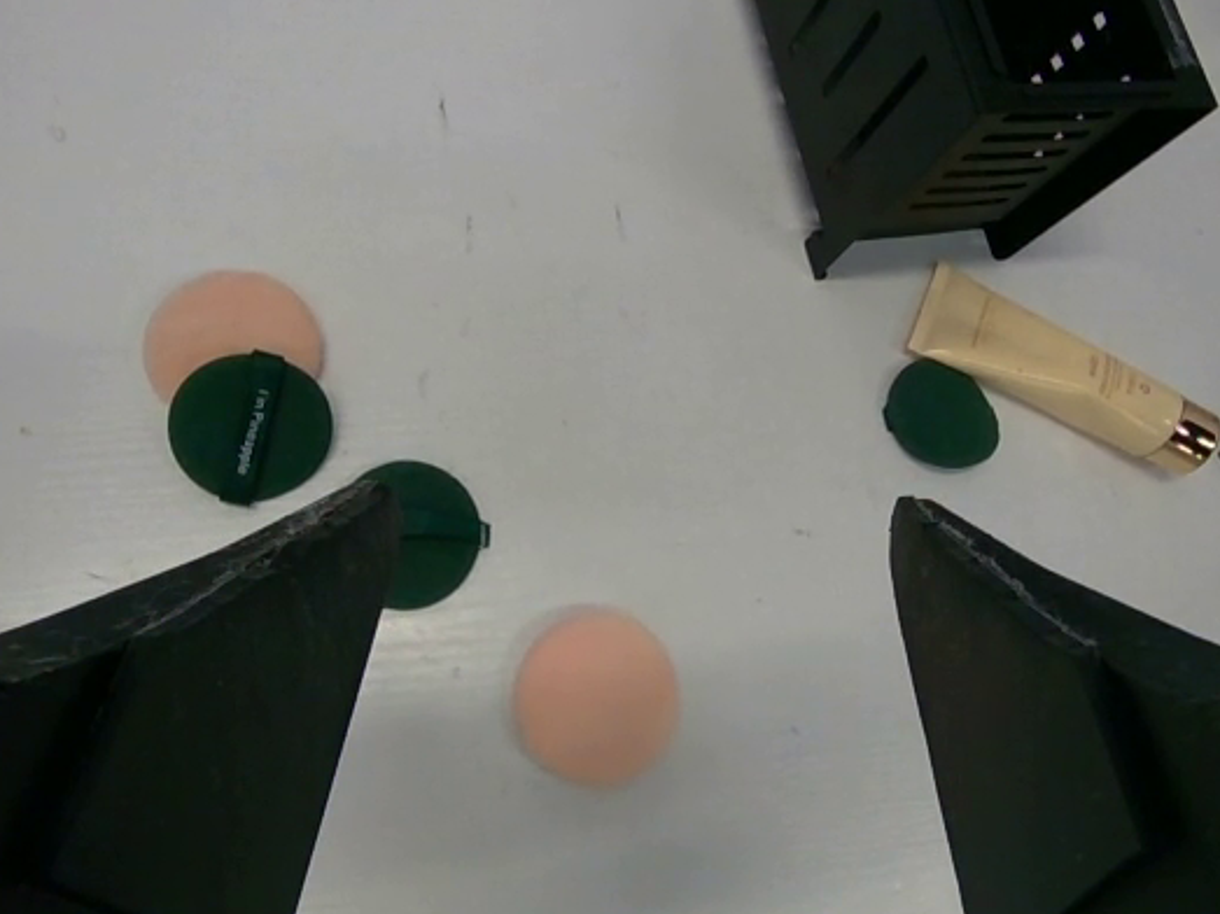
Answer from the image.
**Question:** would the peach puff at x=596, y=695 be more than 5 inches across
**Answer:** no

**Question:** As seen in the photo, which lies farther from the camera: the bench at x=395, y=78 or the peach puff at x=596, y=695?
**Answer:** the bench

